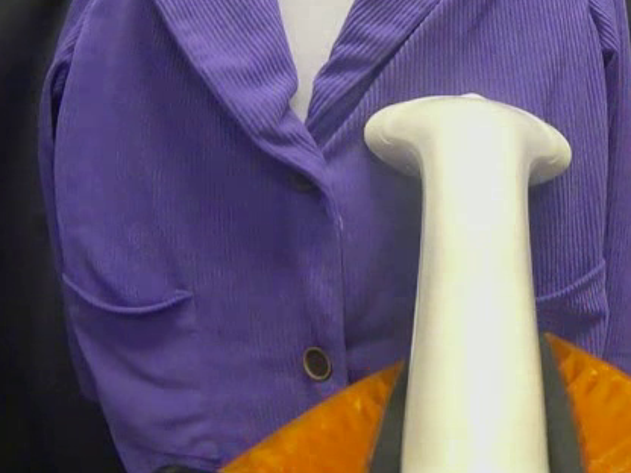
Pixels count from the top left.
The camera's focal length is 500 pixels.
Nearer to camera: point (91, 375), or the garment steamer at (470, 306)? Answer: garment steamer at (470, 306)
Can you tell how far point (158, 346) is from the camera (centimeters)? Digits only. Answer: 31.3
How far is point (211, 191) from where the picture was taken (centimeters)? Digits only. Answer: 29.7
